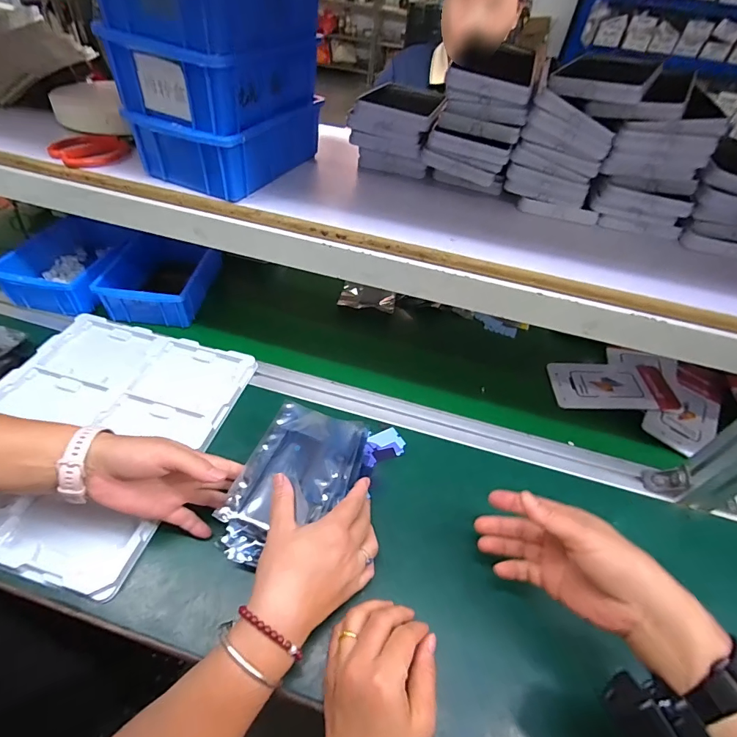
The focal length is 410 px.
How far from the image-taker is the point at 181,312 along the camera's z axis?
58.9 centimetres

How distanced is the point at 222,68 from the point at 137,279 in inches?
15.37

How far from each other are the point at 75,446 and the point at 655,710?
1.528ft

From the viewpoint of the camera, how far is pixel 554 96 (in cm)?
40.9

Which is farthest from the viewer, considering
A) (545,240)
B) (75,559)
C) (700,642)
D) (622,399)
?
(622,399)

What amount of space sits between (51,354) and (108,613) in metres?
0.355

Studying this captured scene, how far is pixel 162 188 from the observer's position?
0.430 meters

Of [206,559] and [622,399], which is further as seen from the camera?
[622,399]

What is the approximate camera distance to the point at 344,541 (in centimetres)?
35.3

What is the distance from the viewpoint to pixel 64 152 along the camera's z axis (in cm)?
44.8

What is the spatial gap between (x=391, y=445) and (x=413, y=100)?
45.3 cm

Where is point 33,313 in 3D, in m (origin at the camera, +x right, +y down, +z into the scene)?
(-0.493, -0.080, 0.591)

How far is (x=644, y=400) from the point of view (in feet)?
1.878

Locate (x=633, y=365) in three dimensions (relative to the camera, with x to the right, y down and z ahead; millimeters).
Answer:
(401, -4, 632)

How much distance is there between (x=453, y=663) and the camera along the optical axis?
361 mm

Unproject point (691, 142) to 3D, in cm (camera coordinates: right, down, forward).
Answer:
(31.1, -21.8, 40.7)

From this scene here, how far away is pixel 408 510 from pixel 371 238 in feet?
0.962

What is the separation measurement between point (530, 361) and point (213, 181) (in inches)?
18.69

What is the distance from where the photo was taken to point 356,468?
1.399 feet

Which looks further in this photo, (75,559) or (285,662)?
(75,559)

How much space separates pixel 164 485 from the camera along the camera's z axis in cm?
38.3

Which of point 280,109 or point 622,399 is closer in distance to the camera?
point 280,109

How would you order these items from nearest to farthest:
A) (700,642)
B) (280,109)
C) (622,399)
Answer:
(700,642), (280,109), (622,399)
